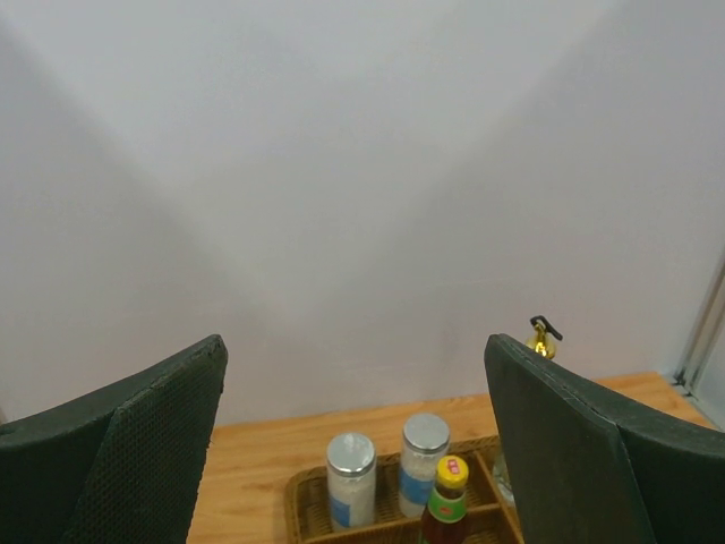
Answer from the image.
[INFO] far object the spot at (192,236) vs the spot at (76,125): spot at (192,236)
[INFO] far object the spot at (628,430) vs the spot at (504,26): spot at (504,26)
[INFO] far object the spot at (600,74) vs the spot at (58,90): spot at (600,74)
